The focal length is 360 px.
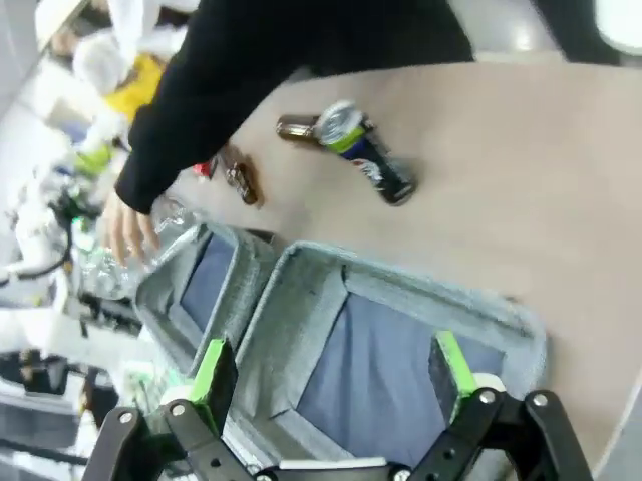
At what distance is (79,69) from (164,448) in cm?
256.4

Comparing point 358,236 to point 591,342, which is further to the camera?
point 358,236

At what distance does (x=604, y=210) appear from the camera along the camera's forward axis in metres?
0.272

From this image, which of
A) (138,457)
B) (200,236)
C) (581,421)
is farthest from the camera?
(200,236)

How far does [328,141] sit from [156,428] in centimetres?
32.6

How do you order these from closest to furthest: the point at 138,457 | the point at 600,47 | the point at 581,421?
the point at 138,457
the point at 581,421
the point at 600,47

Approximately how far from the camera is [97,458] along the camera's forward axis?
0.224 ft

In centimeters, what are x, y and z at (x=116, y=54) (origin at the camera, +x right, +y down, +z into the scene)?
(-136.3, -128.3, 191.0)

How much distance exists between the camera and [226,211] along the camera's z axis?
0.715 meters

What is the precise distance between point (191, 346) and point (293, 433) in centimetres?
26.8

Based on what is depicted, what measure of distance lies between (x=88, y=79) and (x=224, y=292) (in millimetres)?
2277

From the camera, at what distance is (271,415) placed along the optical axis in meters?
0.410

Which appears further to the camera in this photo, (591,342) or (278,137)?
(278,137)

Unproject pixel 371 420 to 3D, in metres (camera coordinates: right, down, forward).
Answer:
(0.051, 0.179, 0.347)

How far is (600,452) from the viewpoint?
0.198m

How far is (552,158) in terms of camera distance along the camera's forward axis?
1.071 feet

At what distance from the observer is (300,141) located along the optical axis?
0.613m

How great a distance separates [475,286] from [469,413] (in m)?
0.275

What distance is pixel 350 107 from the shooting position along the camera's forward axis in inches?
14.41

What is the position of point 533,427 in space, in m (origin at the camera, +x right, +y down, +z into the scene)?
(0.059, 0.051, 0.082)

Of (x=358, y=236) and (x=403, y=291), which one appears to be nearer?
(x=403, y=291)

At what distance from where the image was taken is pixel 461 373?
0.108 m

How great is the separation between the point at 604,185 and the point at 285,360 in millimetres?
409
